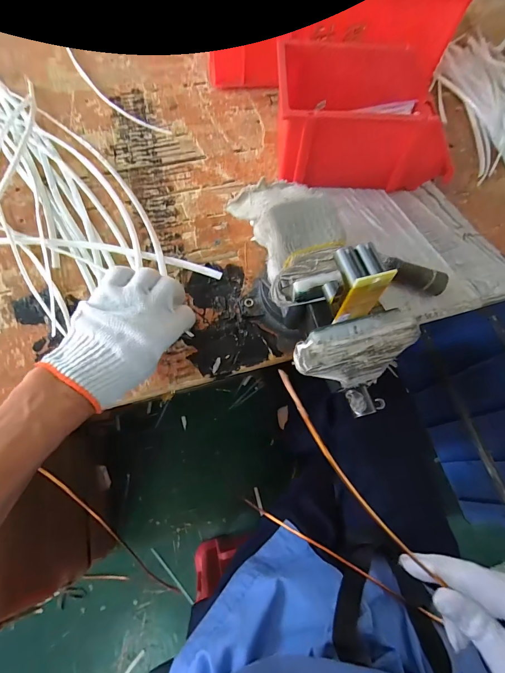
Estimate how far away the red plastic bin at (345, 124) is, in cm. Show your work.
Edges: (278, 121), (441, 122)
Real span ≈ 23.4 cm
Span in pixels = sqrt((441 - 278)^2 + (122 - 121)^2) = 163 px
Focal length ≈ 350 px
Depth = focal length * real span / span in pixels = 350 * 23.4 / 163 = 50.2 cm
